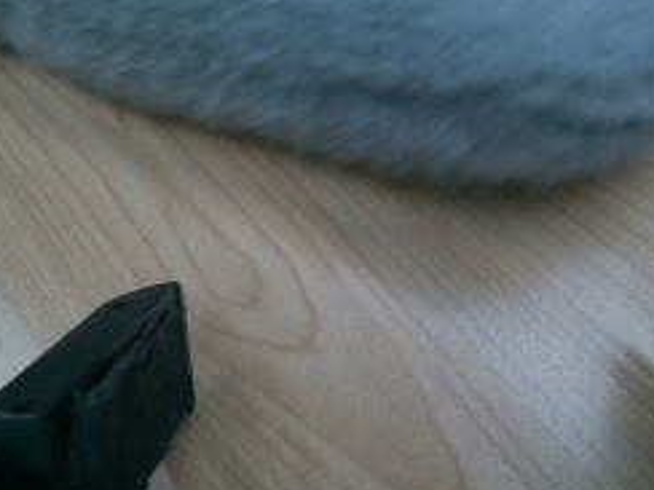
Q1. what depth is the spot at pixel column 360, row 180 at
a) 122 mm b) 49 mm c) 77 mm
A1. a

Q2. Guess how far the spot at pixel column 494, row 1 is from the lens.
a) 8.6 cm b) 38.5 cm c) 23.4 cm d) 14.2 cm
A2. a

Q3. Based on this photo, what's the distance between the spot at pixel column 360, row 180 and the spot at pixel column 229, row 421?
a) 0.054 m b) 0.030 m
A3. a

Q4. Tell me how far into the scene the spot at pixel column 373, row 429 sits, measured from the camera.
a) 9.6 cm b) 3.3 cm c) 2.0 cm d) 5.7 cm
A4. a

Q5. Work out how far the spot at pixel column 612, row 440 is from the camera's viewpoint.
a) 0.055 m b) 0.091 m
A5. b

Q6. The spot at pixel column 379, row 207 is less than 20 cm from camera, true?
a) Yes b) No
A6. a

